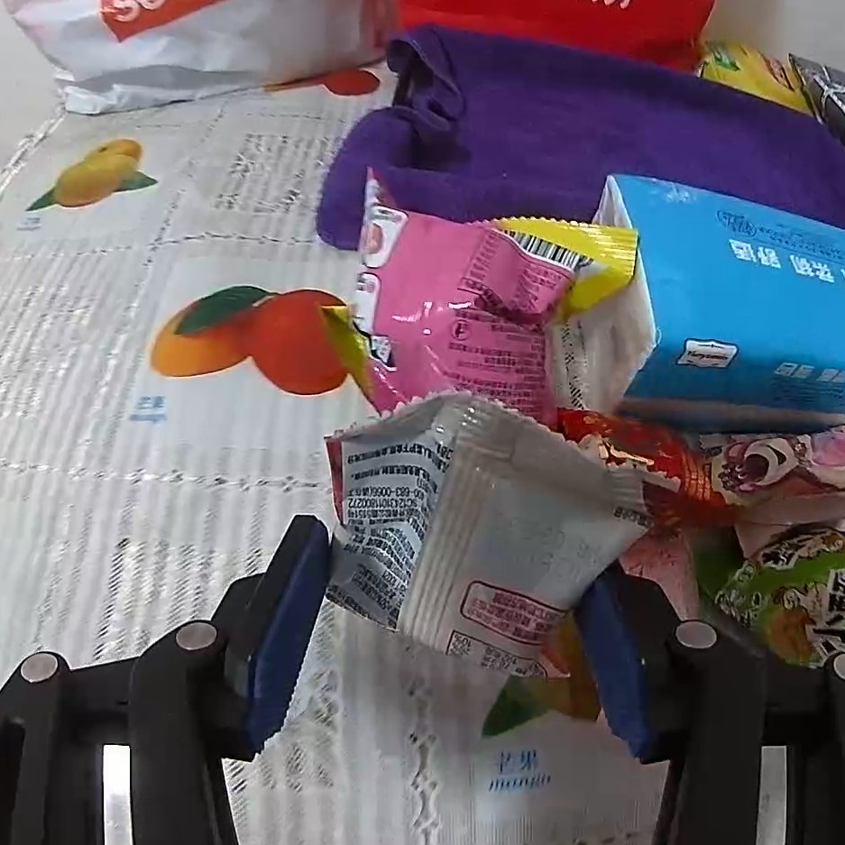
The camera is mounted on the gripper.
How wide is the white packet where the fingers would close on it? Round it.
5 cm.
What distance is there between the table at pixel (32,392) and the white packet at pixel (480,528)? Round it.
20 cm.
Estimate the camera's range to the table. Round it.
18 cm.
